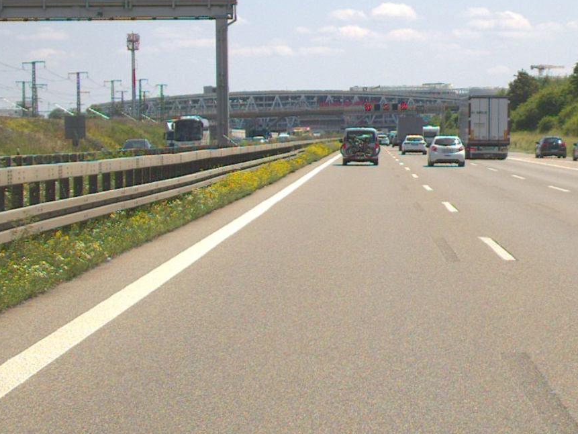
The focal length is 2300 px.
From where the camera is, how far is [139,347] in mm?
16272

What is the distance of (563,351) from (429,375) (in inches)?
76.8

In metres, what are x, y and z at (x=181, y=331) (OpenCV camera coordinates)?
(-0.82, 0.87, 17.57)

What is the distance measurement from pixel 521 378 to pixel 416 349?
1998 mm

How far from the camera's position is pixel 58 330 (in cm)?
1745

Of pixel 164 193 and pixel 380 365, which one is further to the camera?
pixel 164 193

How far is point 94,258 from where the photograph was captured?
23.8 m

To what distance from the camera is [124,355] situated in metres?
15.6

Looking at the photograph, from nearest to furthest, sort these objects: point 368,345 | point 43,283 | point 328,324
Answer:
point 368,345
point 328,324
point 43,283

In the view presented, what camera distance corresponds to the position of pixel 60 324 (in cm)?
1822

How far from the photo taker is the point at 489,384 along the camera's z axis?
45.8ft

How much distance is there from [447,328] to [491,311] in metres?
1.66

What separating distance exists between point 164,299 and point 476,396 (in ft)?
25.8

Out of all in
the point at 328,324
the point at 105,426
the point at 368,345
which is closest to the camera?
the point at 105,426

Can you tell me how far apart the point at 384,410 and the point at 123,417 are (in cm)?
144

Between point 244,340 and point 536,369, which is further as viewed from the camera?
point 244,340

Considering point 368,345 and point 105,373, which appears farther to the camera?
point 368,345

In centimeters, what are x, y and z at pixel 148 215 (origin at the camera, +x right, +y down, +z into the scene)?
(-198, -2, 3255)

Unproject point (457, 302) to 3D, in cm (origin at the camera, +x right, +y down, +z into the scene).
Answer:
(149, 75, 2031)

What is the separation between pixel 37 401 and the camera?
514 inches

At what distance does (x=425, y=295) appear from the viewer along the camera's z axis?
21223 millimetres

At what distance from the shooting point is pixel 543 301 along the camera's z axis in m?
20.6

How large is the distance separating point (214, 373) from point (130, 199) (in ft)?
58.0
